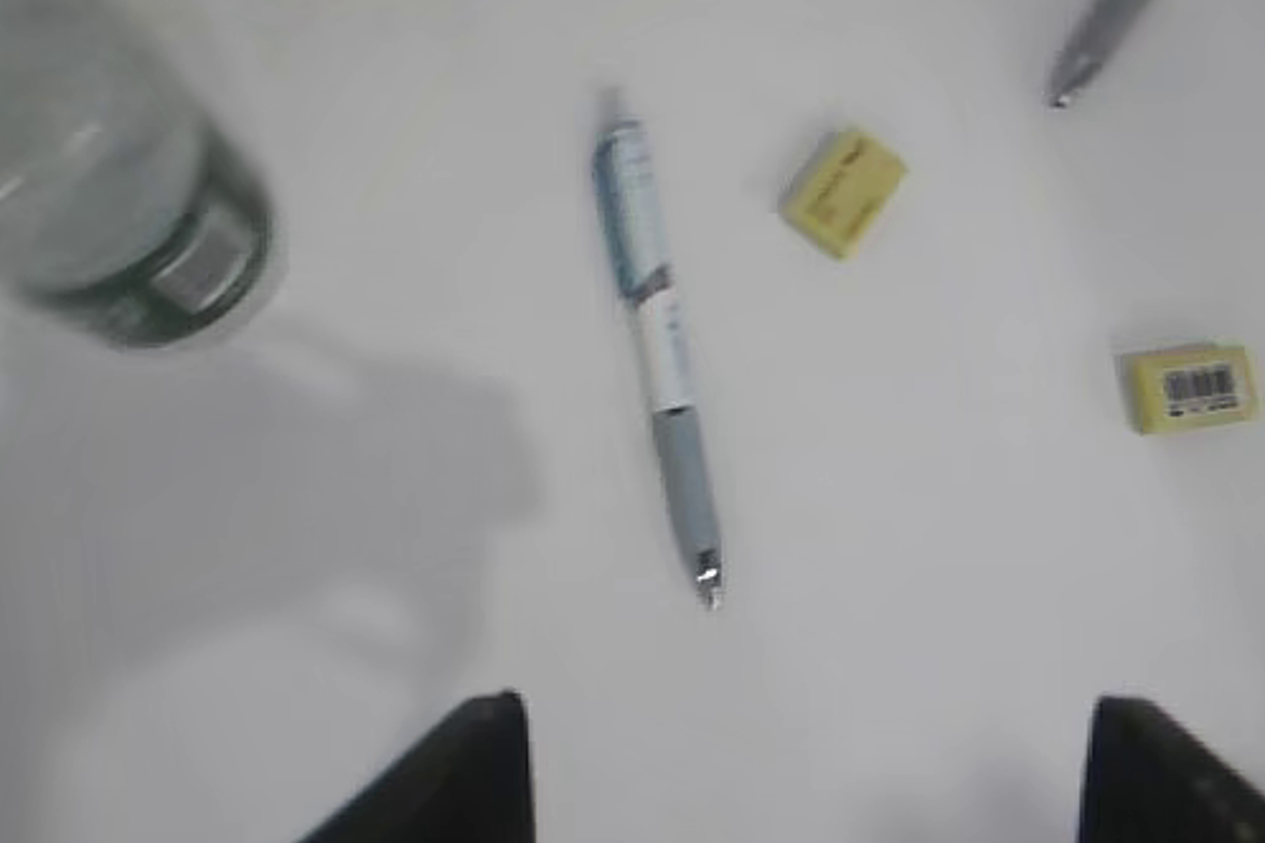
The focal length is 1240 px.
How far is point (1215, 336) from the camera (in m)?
0.366
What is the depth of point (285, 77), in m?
0.341
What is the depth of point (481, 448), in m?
0.335
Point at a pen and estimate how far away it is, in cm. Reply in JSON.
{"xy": [628, 194], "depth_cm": 34.0}
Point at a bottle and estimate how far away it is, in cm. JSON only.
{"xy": [120, 217], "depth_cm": 24.6}
